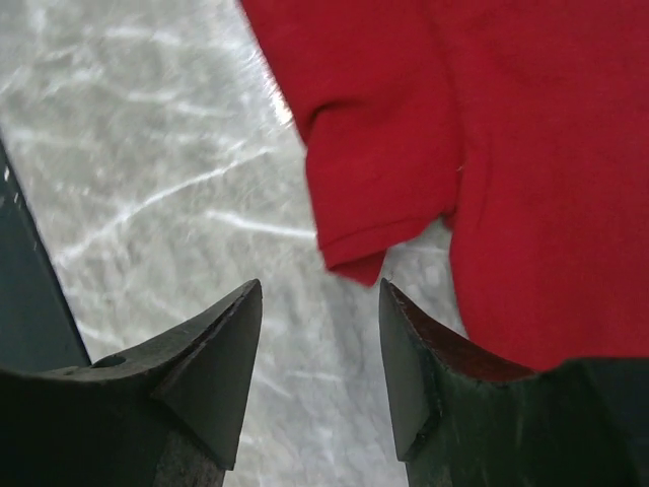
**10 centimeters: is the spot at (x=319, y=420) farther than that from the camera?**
Yes.

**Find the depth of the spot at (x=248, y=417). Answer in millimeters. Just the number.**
224

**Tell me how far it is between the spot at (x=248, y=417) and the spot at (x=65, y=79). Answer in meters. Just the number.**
0.203

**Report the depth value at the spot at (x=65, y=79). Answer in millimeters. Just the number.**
199

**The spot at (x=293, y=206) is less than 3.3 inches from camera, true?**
No.

